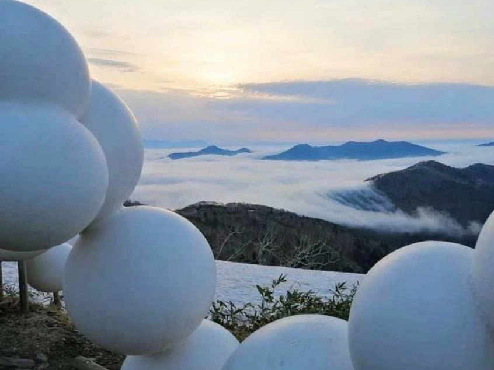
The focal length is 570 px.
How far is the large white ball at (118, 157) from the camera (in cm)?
159.0
